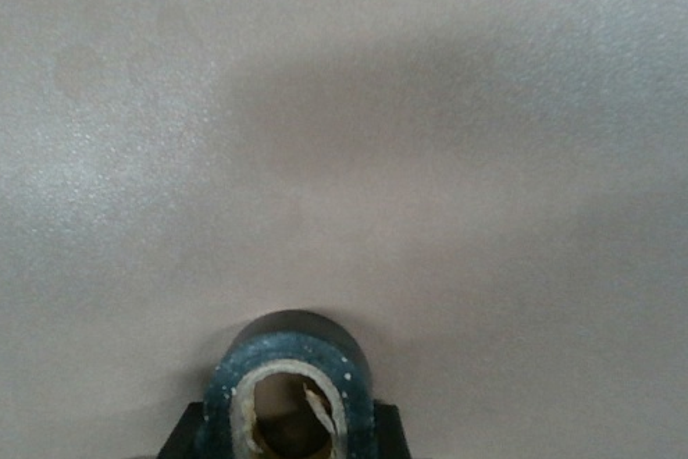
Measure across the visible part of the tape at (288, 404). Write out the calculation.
Physical size ≈ 4.3 cm
Edge pixels: (206, 419), (371, 419)
Apparent size = 371 - 206 = 165 px
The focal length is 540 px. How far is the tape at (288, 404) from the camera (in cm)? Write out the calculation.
Distance = focal length * physical size / apparent size = 540 * 4.3 / 165 = 14.1 cm
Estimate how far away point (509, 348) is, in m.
0.150
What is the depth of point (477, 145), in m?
0.138
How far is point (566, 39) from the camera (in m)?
0.132
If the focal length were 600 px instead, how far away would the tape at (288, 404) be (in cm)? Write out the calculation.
Distance = focal length * physical size / apparent size = 600 * 4.3 / 165 = 15.6 cm
